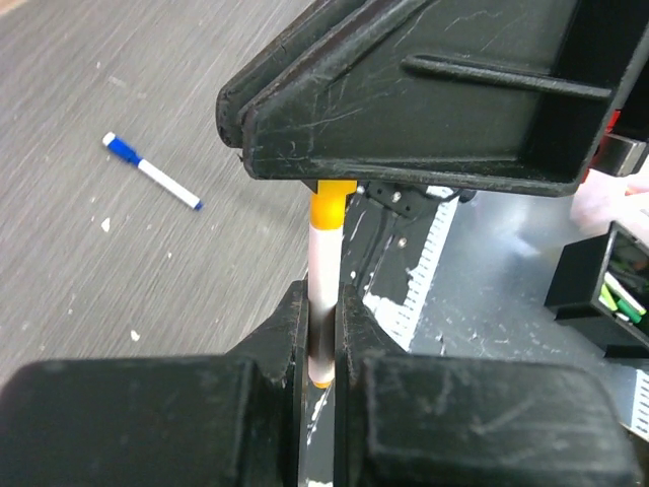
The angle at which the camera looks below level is 66 deg.
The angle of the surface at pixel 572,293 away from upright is 6 deg.
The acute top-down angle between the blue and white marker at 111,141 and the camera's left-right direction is 33 deg.
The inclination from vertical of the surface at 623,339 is 2 deg.
